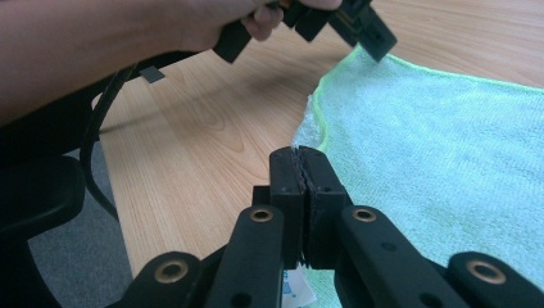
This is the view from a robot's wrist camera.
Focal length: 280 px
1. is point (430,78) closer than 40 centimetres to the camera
yes
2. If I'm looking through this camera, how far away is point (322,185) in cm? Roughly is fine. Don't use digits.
eight centimetres
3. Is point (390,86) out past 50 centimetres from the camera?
no
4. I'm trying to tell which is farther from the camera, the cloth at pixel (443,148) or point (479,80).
point (479,80)
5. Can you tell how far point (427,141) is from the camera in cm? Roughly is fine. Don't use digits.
twenty centimetres
